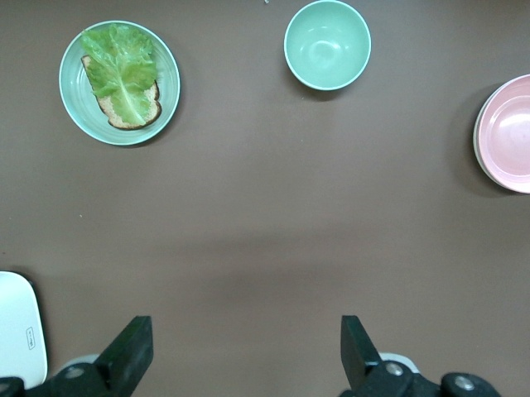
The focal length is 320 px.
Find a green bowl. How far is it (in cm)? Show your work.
Position in the image: (328, 41)
Endpoints: (284, 45), (370, 45)
Size in the image = 370 - 284 = 86 px
Actual size: about 13.5 cm
Distance = focal length * actual size / size in the image = 320 * 13.5 / 86 = 50.2 cm
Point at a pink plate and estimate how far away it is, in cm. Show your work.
Position in the image: (503, 126)
Endpoints: (502, 86), (502, 184)
Size in the image = 184 - 86 = 98 px
Actual size: about 16.1 cm
Distance = focal length * actual size / size in the image = 320 * 16.1 / 98 = 52.6 cm
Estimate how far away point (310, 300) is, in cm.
58.9
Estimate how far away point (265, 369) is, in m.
0.605
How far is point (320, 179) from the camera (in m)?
0.564
